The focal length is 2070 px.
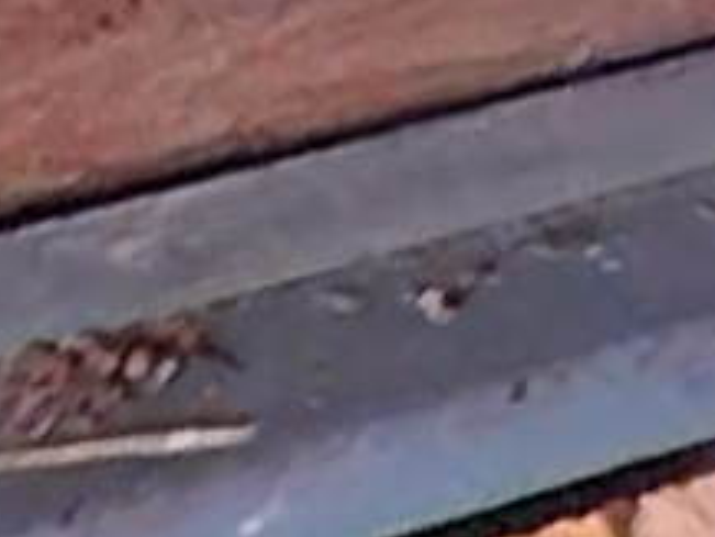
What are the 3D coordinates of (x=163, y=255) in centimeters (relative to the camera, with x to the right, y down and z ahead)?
(-6.2, -0.4, 65.7)

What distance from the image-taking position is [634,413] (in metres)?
0.64

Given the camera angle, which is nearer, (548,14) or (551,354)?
(551,354)

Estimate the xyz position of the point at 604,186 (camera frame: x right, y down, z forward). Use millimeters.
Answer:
(81, -27, 706)

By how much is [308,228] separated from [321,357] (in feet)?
0.18

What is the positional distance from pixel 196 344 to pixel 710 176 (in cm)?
18.9

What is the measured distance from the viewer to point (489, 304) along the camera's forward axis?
0.66 metres

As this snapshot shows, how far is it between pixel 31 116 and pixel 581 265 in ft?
0.60

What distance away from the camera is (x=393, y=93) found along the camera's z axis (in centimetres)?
70.9

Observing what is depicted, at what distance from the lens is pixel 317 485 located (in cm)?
60.4

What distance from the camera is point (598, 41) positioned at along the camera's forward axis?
29.14 inches

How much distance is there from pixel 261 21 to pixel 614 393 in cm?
16.8

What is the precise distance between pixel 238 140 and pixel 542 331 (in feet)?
0.39

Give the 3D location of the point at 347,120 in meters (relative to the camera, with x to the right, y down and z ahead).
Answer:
(-0.004, -0.050, 0.704)

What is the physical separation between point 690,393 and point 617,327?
30mm

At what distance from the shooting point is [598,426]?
0.64m

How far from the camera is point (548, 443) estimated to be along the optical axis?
629mm

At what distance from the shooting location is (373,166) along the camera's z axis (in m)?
0.70

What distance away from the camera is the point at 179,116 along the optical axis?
2.221ft
